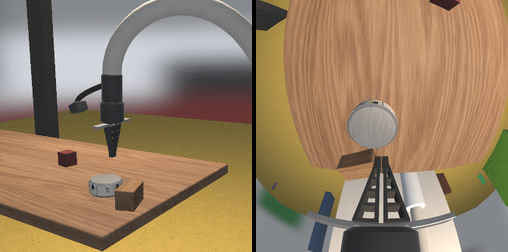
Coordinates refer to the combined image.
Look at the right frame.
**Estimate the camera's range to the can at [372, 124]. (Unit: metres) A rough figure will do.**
0.18

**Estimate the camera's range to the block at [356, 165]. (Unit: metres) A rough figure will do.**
0.21

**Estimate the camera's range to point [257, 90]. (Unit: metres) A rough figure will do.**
0.71

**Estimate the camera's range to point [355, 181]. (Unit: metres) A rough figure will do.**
0.63

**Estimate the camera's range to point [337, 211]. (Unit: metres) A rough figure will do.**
0.43

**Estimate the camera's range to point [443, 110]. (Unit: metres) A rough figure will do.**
0.20

